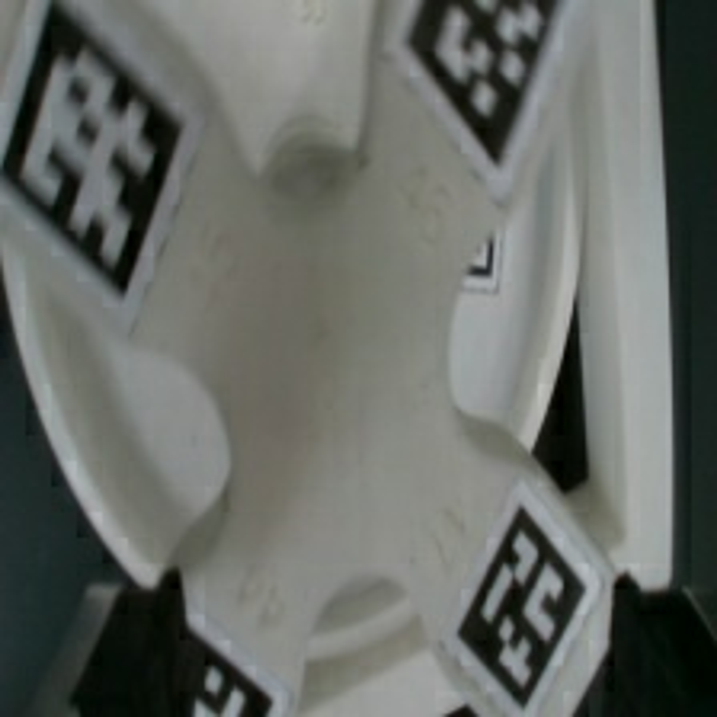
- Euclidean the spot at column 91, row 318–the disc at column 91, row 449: 12.0 cm
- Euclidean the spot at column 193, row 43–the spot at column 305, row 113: 4.1 cm
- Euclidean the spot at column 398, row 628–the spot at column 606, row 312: 10.9 cm
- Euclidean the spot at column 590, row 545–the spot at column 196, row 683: 7.8 cm
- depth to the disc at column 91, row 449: 18.4 cm
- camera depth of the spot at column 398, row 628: 21.3 cm
